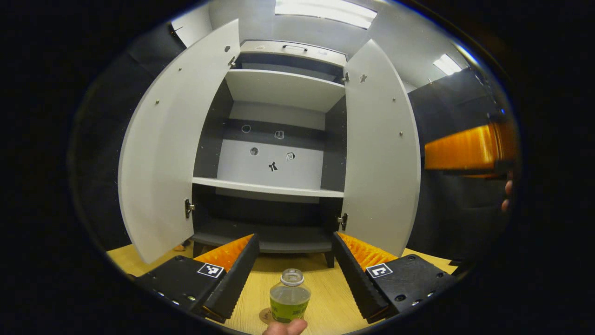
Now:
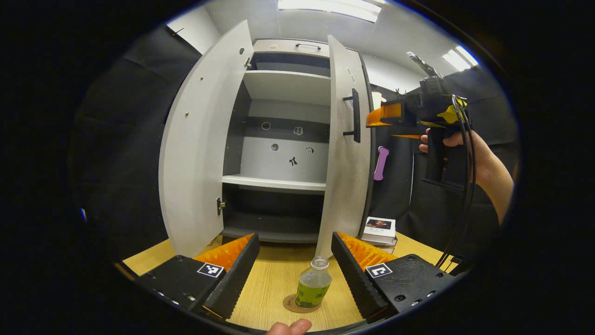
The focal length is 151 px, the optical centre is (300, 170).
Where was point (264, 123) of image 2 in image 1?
[245, 125]
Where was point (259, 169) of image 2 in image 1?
[236, 173]
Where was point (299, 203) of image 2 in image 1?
[278, 211]
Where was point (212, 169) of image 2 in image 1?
[180, 166]
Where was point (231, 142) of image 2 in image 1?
[208, 143]
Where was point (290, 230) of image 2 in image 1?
[266, 240]
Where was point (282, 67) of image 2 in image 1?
[268, 68]
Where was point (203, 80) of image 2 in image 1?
[182, 71]
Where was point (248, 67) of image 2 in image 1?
[232, 66]
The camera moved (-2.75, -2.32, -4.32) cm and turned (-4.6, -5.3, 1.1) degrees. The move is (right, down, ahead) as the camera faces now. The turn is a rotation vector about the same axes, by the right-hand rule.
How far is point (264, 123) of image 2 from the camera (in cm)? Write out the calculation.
Match in image 1: (245, 125)
Lens distortion: too large to triangulate
Estimated depth ~ 66.0 cm
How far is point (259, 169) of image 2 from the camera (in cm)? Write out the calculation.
Match in image 1: (236, 173)
Lens distortion: small
With the camera's turn undone = (236, 173) rotated by (4.6, 5.3, -1.1) degrees = (252, 162)
Disparity in x = 252 - 259 = -7 px, too small to triangulate
Estimated depth ~ 68.1 cm
